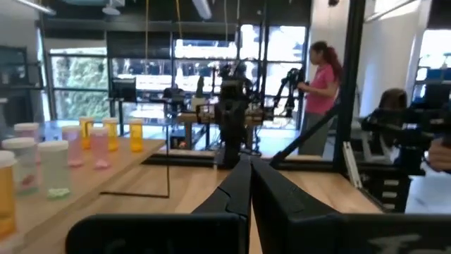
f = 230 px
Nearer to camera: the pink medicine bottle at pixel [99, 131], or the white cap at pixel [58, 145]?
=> the white cap
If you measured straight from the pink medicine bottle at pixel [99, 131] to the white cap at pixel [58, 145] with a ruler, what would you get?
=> around 0.083 m
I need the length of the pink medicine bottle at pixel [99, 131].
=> around 0.063 m
